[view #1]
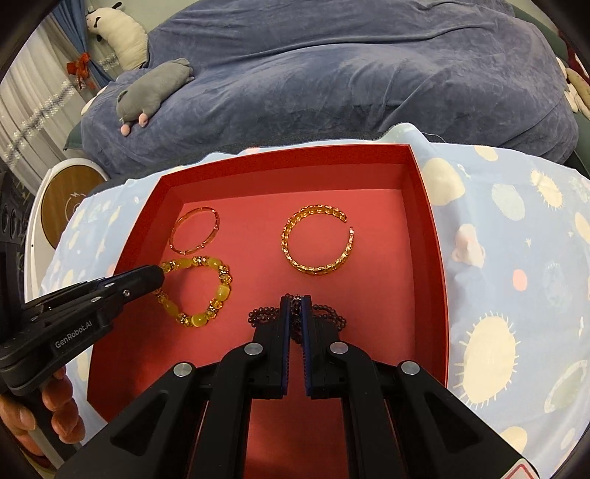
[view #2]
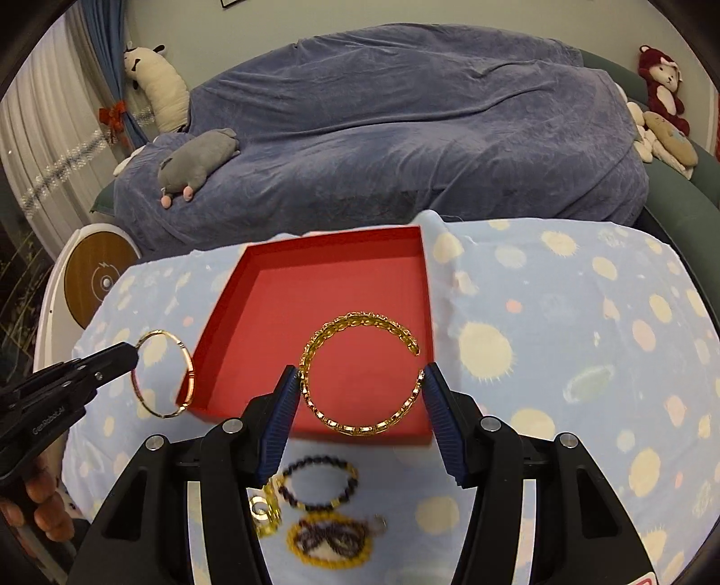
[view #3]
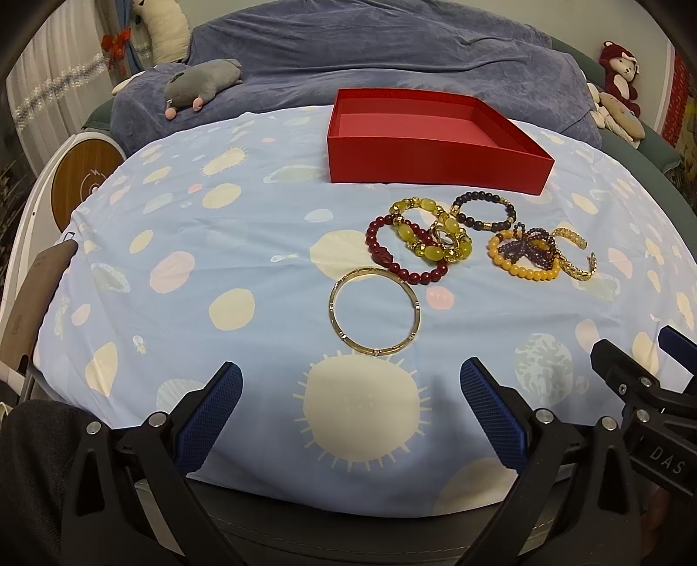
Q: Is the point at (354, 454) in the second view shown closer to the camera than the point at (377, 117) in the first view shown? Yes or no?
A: yes
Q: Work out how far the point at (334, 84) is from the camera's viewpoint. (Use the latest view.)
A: about 0.760 m
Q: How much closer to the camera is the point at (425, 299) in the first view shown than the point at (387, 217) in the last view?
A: 0.093 m
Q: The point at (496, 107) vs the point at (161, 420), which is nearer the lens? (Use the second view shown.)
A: the point at (161, 420)
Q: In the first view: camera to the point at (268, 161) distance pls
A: about 0.180 m
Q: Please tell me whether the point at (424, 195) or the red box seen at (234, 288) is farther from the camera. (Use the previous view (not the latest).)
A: the point at (424, 195)
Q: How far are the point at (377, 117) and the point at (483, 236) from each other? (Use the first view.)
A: about 0.549 m
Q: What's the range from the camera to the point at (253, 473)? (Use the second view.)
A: about 0.056 m
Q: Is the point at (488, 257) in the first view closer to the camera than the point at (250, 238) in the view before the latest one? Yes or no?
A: yes
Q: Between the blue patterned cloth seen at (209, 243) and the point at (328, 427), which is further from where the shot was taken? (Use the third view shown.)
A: the blue patterned cloth seen at (209, 243)
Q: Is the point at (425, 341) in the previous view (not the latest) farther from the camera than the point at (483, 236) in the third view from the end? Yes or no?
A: yes
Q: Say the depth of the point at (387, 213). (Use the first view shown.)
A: about 0.173 m
